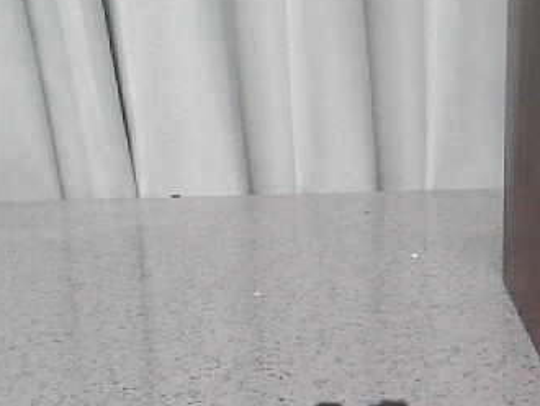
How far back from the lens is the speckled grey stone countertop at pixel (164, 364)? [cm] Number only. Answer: 41.8
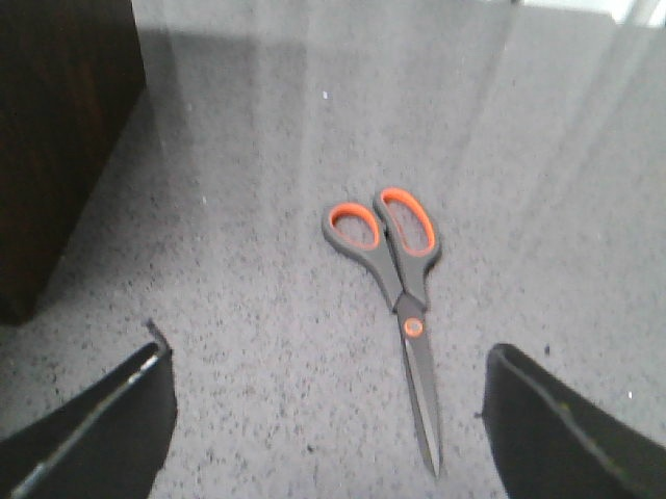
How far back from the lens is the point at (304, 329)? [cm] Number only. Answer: 30.1
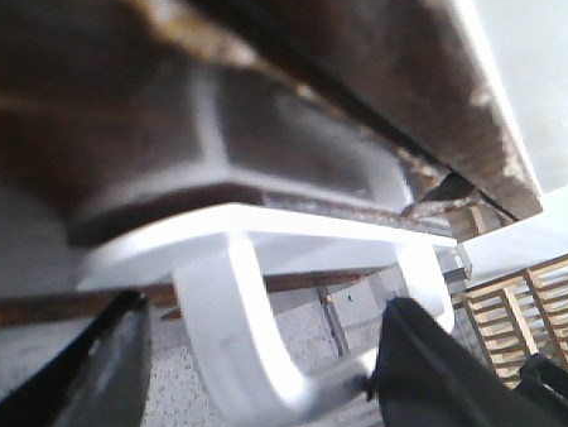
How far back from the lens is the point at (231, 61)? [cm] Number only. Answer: 6.0
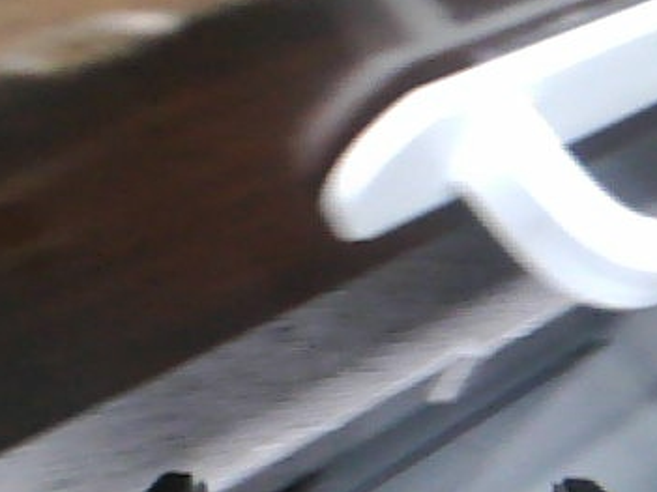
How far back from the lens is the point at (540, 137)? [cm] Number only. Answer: 11.8
